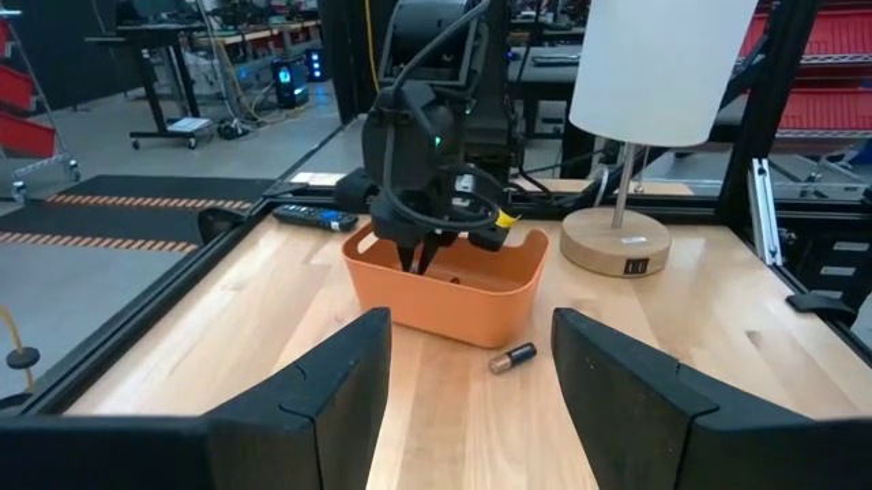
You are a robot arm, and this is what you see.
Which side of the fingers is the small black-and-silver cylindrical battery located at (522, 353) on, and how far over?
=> About 2.6 in to the right, I think.
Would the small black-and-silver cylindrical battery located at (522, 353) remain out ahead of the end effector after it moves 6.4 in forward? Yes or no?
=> yes
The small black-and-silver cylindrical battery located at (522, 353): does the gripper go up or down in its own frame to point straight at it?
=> The gripper should go down.
